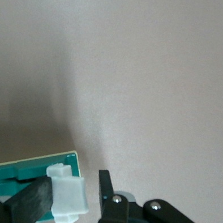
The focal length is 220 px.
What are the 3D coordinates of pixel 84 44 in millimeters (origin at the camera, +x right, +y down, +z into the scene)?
(-28, -67, 217)

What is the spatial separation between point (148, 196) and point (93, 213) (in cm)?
5.7

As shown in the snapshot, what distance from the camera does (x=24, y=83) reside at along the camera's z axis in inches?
7.94

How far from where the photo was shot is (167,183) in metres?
0.228

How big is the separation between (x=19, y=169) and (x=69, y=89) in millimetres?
89

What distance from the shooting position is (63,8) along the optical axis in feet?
0.706

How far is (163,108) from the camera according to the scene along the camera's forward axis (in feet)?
0.761

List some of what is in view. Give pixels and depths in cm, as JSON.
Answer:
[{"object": "white handle", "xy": [69, 200], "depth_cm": 14.4}]

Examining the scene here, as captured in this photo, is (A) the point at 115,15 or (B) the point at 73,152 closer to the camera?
(B) the point at 73,152

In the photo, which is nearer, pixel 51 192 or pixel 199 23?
pixel 51 192

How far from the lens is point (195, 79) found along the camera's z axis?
242 millimetres

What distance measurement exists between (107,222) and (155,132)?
144 millimetres

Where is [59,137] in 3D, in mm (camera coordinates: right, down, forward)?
(-50, 25, 206)

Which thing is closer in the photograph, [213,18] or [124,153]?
[124,153]

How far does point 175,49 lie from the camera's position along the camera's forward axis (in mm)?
239

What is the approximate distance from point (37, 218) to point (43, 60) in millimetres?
142

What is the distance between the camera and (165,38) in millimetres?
237

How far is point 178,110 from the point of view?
235mm
